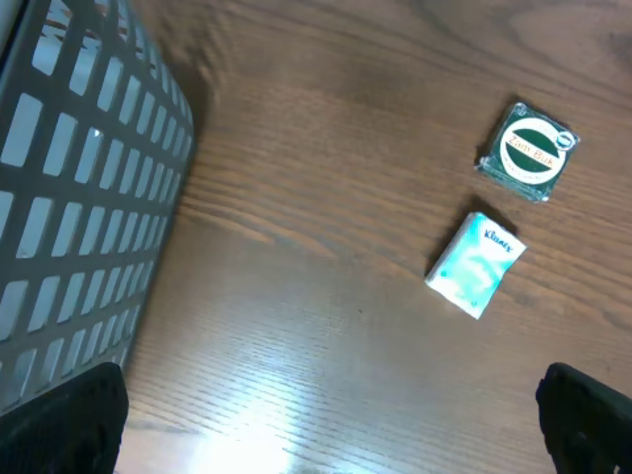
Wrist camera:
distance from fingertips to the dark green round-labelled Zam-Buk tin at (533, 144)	0.335 meters
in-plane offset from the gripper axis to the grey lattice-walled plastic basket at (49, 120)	0.111 meters left and 0.040 meters up
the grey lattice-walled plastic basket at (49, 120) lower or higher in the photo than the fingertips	Higher
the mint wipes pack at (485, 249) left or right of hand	Right
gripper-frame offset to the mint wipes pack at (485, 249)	0.127 meters right, 0.090 meters down and 0.238 meters forward
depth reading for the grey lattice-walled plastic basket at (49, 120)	0.169 meters
